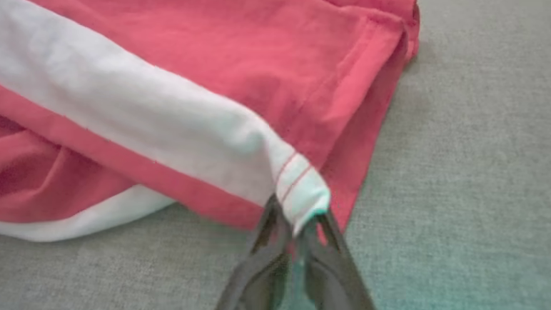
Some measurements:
depth reading for pixel [346, 123]	12.8cm
depth reading for pixel [203, 111]	10.9cm
depth reading for pixel [470, 237]	11.4cm
depth reading for pixel [201, 241]	12.7cm
